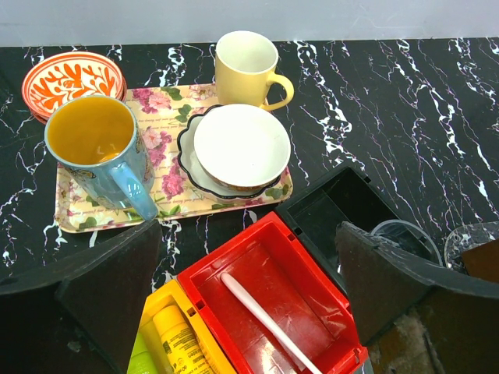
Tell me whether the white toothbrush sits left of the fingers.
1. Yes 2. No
1.
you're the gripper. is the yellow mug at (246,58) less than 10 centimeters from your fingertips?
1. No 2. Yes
1.
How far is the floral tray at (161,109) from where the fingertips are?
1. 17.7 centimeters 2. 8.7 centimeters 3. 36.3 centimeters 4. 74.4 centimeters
3.
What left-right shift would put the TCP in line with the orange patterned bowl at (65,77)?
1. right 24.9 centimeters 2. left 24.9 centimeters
2.
